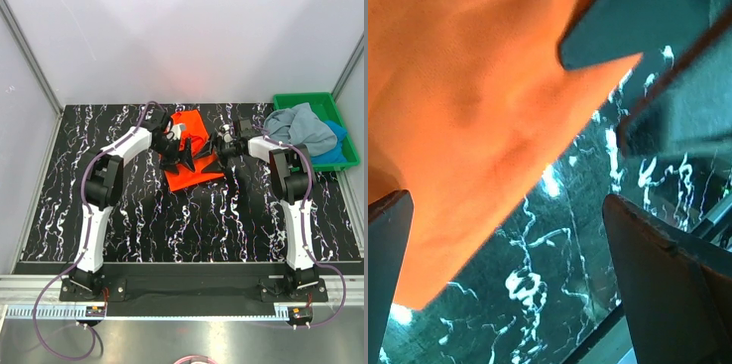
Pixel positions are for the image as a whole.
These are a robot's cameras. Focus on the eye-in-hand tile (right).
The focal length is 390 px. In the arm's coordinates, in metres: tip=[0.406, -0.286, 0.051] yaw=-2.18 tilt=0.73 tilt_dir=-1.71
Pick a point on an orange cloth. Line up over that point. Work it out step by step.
Orange cloth: pixel (391, 57)
Where the gripper would land: (472, 172)
Offset right in the picture ~ -0.026 m
Offset up in the picture ~ 0.054 m
Picture right, in the arm's axes = (cos(yaw), sin(yaw)) = (cos(-2.18), sin(-2.18)) = (-0.572, -0.820)
Picture up, in the arm's axes = (-sin(yaw), cos(yaw)) = (0.820, -0.572)
Move = offset right * picture right + offset up * picture up = -0.026 * (-0.572, -0.820) + 0.054 * (0.820, -0.572) = (0.059, -0.010) m
Goal = tip + move = (0.406, -0.286) + (0.059, -0.010) = (0.465, -0.296) m
Distance to move = sqrt(0.059**2 + (-0.010)**2) = 0.060 m
Lined up already (within 0.02 m)? 0.060 >= 0.02, so no
